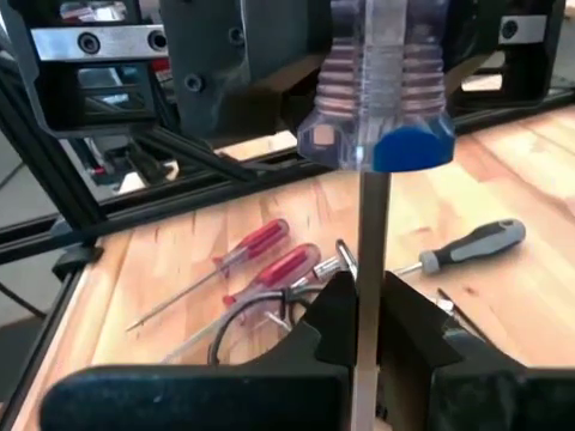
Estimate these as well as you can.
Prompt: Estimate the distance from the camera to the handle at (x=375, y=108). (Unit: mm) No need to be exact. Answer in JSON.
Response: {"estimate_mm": 64}

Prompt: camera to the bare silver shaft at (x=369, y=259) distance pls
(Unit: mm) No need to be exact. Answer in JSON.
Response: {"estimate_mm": 83}

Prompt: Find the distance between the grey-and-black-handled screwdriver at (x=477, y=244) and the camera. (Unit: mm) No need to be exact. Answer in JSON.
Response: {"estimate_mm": 340}

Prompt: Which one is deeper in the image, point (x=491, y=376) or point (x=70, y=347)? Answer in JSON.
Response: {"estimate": "point (x=70, y=347)"}

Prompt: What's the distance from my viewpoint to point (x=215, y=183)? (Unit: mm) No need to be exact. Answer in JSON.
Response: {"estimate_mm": 569}

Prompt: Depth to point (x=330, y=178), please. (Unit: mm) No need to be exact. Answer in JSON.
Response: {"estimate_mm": 537}

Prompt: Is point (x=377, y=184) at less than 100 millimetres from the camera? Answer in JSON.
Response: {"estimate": true}

